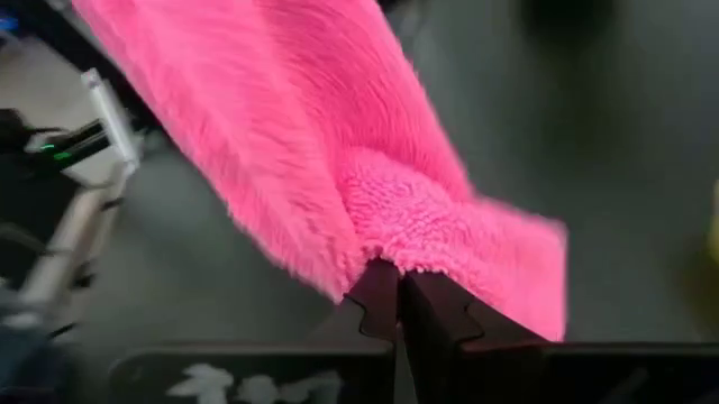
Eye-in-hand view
**How far away does pixel (x=522, y=76) sit from the point where this was shot? Round it.**
Estimated at 12 inches.

**How far away does pixel (x=245, y=175) sit from the point where this was shot? Round it.**
Estimated at 5 inches.

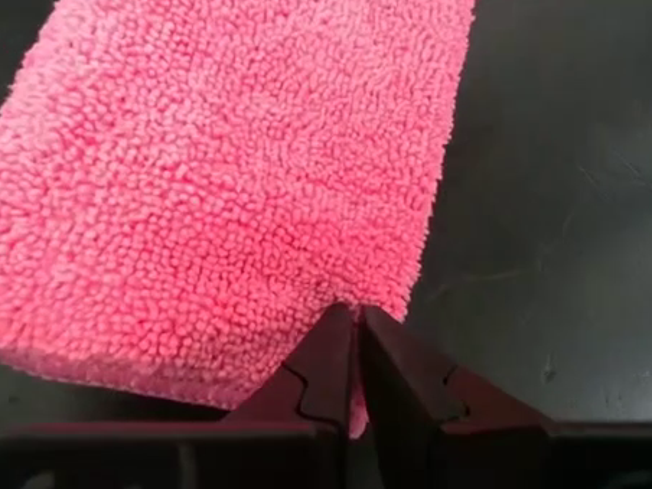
**How far away does pixel (x=126, y=319) sit from the point where this was shot? Round it.**
Estimated at 4 inches.

**How far away does pixel (x=616, y=183) sit from the point where this was shot? Round it.**
Estimated at 6 inches.

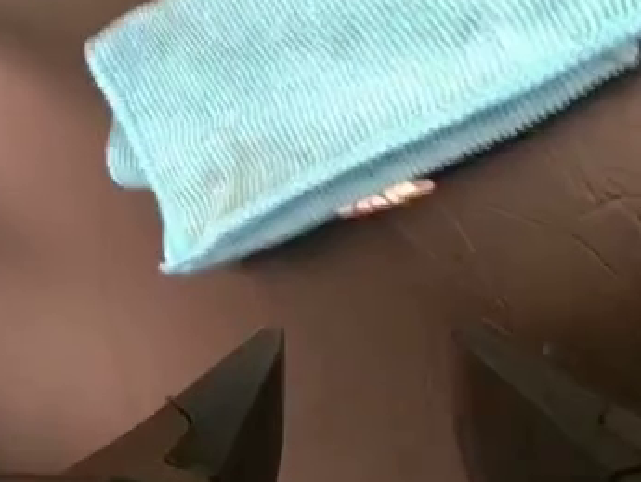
**How far away does pixel (x=12, y=47) sit from the point where this was shot? Round it.**
Estimated at 10 inches.

**How far away does pixel (x=116, y=421) sit from the point where this was shot? Round it.**
Estimated at 9 inches.

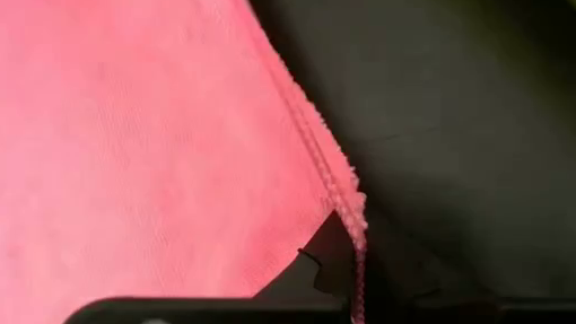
**How far away does pixel (x=468, y=142) sit from the point where this was shot? Round it.**
Estimated at 5 inches.

**How far away does pixel (x=267, y=158) sit from the point where this was shot? Round it.**
Estimated at 6 inches.

